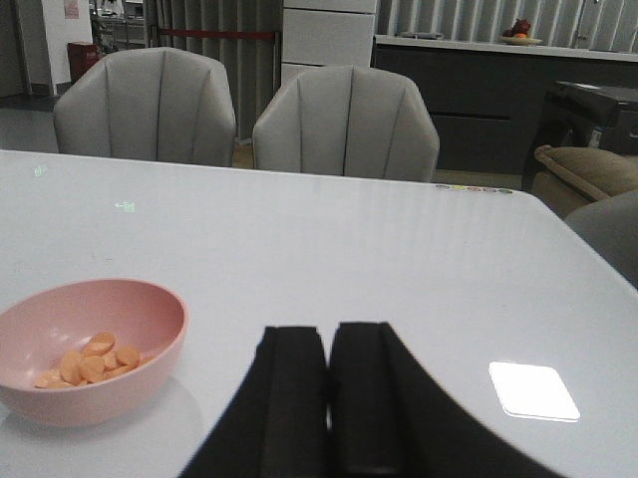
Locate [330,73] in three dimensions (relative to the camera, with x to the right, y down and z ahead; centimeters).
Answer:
(3.8, -41.5, 132.2)

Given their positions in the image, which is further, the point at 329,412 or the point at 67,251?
the point at 67,251

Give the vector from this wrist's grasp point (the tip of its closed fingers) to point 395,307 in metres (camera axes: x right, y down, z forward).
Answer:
(0.078, 0.049, 0.385)

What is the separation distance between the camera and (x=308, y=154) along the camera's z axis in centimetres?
130.9

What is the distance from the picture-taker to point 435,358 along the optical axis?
427 millimetres

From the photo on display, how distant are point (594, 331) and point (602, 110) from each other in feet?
4.62

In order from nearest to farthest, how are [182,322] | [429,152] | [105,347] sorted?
[182,322]
[105,347]
[429,152]

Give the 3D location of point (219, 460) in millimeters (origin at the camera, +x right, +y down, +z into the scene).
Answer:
(-14, 33, 70)

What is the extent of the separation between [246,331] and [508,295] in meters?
0.29

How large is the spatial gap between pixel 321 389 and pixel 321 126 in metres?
1.25

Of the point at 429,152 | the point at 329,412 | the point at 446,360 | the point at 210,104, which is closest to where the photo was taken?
the point at 329,412

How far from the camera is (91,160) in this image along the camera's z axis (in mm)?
904

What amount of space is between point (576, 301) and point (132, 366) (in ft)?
1.49

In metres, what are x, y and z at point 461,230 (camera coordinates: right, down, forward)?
(0.207, 0.004, 0.704)

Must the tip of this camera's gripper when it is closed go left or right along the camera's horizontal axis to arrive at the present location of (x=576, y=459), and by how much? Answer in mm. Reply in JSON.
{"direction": "right", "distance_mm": 174}

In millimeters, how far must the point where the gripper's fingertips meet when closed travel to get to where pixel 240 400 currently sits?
36

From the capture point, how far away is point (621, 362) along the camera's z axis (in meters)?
0.44

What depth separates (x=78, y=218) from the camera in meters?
0.66

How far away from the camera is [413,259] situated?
0.61 m

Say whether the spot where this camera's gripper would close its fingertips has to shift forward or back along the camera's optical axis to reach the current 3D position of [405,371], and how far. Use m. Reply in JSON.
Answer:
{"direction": "back", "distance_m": 0.026}

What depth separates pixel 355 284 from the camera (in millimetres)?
540

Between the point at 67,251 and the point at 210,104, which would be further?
the point at 210,104

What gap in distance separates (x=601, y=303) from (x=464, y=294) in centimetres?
15.0

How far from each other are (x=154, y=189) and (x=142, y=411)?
0.49 m

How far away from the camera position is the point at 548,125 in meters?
1.95

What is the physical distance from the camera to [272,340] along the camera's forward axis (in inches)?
4.11

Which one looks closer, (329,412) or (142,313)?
(329,412)
